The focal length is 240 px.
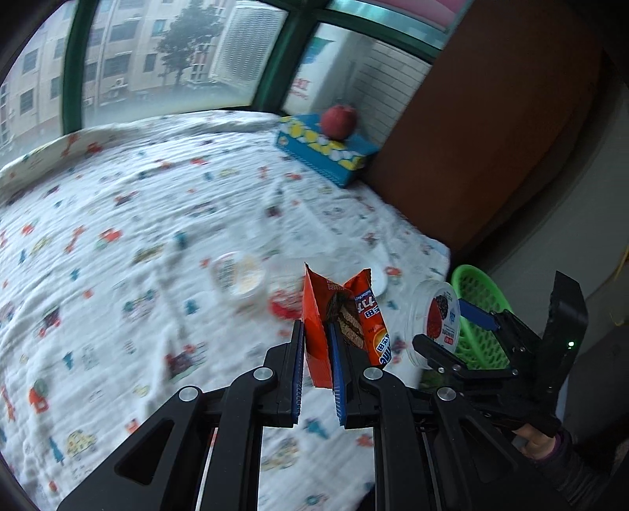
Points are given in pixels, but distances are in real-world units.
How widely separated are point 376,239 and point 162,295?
37.3 centimetres

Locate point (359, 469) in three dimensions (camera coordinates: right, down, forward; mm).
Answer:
(47, 212, 186)

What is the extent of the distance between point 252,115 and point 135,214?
50.5cm

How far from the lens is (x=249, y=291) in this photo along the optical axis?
10.05 inches

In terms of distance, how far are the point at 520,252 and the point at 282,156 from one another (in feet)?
2.558

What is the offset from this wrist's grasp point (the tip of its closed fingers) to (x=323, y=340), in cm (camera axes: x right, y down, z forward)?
(0.5, 0.0, -2.0)

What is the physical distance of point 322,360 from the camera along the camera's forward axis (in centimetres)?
11.6

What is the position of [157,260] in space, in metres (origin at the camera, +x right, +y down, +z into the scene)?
(-0.197, -0.008, 0.260)

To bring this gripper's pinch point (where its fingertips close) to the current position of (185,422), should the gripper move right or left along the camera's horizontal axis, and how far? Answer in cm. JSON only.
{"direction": "left", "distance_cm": 3.6}

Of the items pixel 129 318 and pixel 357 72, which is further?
pixel 357 72

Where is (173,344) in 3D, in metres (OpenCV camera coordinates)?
(-0.145, 0.080, 0.211)

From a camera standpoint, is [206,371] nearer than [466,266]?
Yes

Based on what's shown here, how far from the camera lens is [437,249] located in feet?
1.652

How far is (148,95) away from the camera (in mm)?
374

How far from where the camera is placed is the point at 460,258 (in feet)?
1.740

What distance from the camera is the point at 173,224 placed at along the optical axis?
30.5 centimetres

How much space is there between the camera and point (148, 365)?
0.617 ft

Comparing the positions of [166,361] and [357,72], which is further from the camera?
[357,72]

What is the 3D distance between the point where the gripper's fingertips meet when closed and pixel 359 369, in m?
0.051

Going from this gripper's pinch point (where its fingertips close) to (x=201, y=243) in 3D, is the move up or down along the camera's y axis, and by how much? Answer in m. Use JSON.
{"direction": "up", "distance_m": 0.067}

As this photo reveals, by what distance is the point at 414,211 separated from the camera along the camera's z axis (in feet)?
1.741

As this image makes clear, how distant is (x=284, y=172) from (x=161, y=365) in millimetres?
435

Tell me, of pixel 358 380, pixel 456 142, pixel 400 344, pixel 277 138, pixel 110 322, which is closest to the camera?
pixel 358 380

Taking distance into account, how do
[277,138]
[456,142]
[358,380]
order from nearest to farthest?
[358,380] < [456,142] < [277,138]

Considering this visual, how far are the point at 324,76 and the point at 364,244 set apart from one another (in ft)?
2.665

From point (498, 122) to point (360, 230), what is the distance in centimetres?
38.7

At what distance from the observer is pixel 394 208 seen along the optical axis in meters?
0.555
